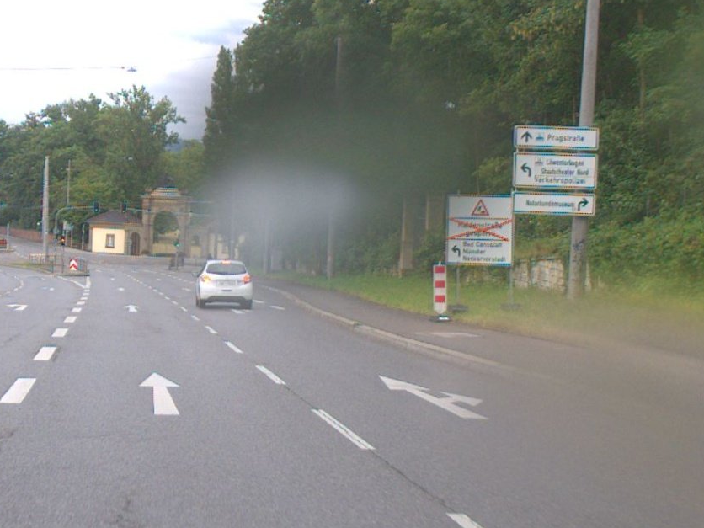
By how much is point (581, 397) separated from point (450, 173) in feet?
192

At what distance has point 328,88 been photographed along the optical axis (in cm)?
7700

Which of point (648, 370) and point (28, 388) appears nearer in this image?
point (28, 388)

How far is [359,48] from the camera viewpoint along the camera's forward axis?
74.6 m

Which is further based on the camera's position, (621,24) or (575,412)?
(621,24)

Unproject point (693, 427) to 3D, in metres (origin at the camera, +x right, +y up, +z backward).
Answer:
(3.14, -1.44, -13.07)

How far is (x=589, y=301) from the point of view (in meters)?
31.0

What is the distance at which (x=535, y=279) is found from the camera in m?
42.6

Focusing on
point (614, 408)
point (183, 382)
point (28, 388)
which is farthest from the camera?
point (183, 382)

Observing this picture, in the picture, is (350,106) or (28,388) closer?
(28,388)

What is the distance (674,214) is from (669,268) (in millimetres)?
4568

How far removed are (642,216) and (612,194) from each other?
1.71 metres

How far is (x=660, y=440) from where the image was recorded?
12.7 m

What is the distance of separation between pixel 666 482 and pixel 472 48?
50.6 m

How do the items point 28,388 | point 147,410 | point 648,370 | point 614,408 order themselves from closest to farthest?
point 147,410
point 614,408
point 28,388
point 648,370

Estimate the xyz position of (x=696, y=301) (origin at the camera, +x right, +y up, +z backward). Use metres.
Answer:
(6.78, -0.69, -27.95)

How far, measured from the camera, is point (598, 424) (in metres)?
13.5

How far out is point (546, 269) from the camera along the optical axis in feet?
137

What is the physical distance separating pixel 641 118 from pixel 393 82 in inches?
1183

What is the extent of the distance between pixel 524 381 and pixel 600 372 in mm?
1001

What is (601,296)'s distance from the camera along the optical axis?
107 ft

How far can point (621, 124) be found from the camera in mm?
40668

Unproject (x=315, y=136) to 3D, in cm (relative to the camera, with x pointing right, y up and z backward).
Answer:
(-194, 636, -7176)
